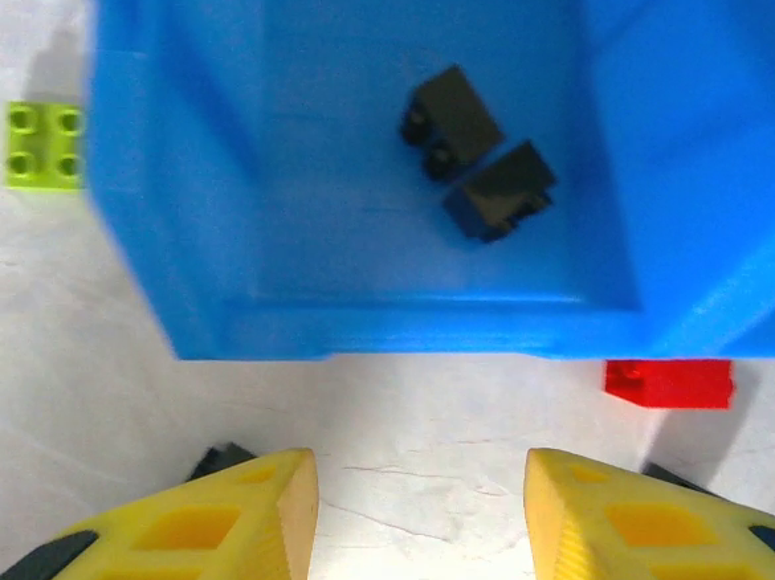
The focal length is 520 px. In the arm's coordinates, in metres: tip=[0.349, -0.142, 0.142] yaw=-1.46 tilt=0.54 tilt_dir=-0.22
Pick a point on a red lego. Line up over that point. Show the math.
Red lego: at (649, 384)
Going straight down, the gripper lands at: (362, 382)
Gap right in the picture ≈ 0.107 m
Gap up in the picture ≈ 0.000 m
Picture right, in the arm's axes = (cos(yaw), sin(yaw)) = (cos(-1.46), sin(-1.46)) = (0.111, -0.994)
Picture up, in the arm's axes = (-sin(yaw), cos(yaw)) = (0.994, 0.111)
Move = gap right × picture right + gap up × picture up = 0.107 × (0.111, -0.994) + 0.000 × (0.994, 0.111) = (0.012, -0.106) m
New position = tip + move = (0.349, -0.142) + (0.012, -0.106) = (0.361, -0.248) m
Distance to move = √(0.012² + (-0.106)²) = 0.107 m
Lined up already (within 0.02 m)? 0.107 ≥ 0.02, so no
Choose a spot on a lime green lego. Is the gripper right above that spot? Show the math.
Lime green lego: at (45, 160)
Going straight down, the gripper lands at: (362, 382)
Gap right in the picture ≈ -0.114 m
Gap up in the picture ≈ 0.085 m
Picture right, in the arm's axes = (cos(yaw), sin(yaw)) = (cos(-1.46), sin(-1.46)) = (0.111, -0.994)
Picture up, in the arm's axes = (-sin(yaw), cos(yaw)) = (0.994, 0.111)
Move = gap right × picture right + gap up × picture up = -0.114 × (0.111, -0.994) + 0.085 × (0.994, 0.111) = (0.072, 0.123) m
New position = tip + move = (0.349, -0.142) + (0.072, 0.123) = (0.421, -0.019) m
Distance to move = √(0.072² + 0.123²) = 0.143 m
Lined up (within 0.02 m)? 0.143 ≥ 0.02, so no
